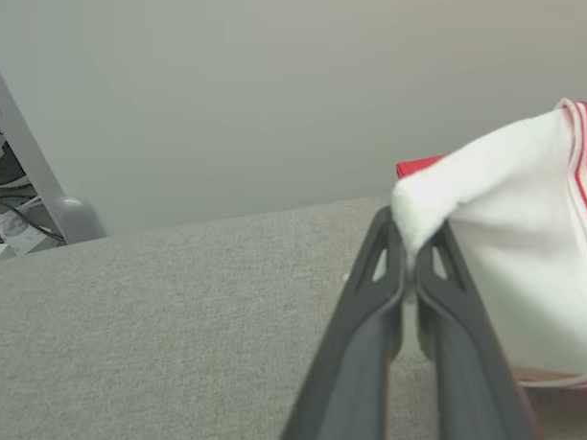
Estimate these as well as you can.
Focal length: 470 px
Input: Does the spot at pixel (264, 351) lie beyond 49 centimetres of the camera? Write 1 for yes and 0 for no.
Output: 0
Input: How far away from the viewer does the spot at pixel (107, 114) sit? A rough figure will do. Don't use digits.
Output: fifty-three centimetres
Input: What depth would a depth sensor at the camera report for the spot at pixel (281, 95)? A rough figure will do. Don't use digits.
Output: fifty-two centimetres
